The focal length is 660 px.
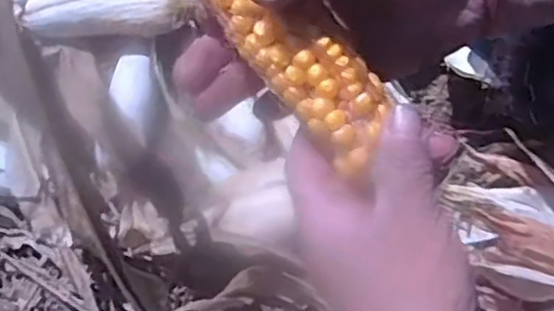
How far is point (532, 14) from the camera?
28.4 cm

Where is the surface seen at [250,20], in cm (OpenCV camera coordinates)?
(-1.1, -5.7, 27.5)

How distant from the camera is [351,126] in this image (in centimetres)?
27.3

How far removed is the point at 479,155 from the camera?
2.360 feet

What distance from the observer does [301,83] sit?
10.72 inches

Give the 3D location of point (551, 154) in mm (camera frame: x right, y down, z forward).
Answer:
(302, -2, 721)

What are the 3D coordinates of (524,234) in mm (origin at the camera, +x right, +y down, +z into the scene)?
(243, 77, 648)

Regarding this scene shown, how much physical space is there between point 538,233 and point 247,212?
289mm

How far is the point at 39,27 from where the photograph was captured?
0.73 meters

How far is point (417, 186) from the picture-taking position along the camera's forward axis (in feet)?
0.84

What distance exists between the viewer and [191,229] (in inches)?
25.73

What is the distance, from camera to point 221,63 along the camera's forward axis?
302 mm

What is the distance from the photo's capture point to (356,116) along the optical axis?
274 millimetres
